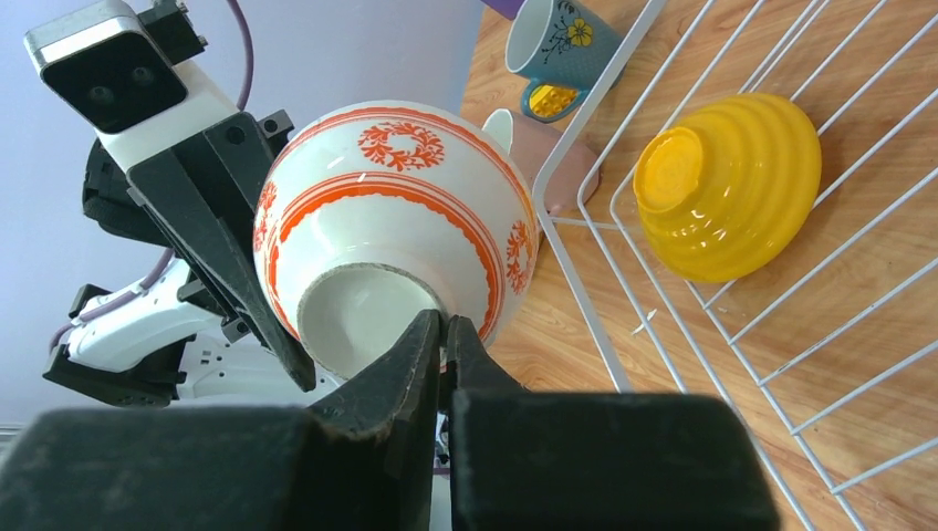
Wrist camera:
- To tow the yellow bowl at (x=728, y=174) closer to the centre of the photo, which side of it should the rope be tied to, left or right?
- left
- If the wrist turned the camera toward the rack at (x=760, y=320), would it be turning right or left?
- right
